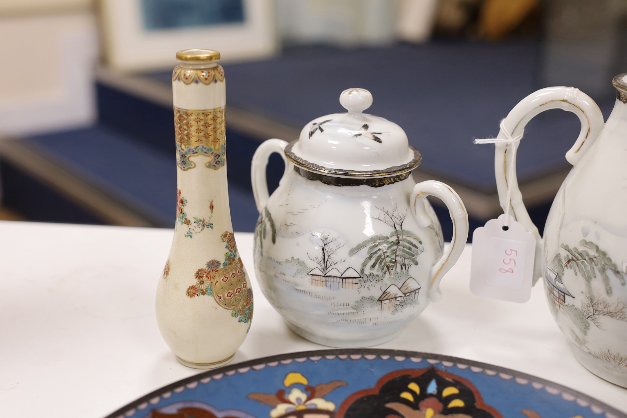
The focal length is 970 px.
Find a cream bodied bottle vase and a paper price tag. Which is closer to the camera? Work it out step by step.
Cream bodied bottle vase: at (201, 227), depth ≈ 43.3 cm
Paper price tag: at (502, 261), depth ≈ 47.7 cm
Depths: 43.3 < 47.7
Closer to the camera: cream bodied bottle vase
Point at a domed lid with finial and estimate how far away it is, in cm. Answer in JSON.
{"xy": [353, 142], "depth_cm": 44.1}
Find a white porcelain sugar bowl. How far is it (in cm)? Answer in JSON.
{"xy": [351, 229], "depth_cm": 44.1}
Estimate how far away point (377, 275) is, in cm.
44.2
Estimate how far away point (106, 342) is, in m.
0.482
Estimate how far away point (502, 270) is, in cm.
47.8
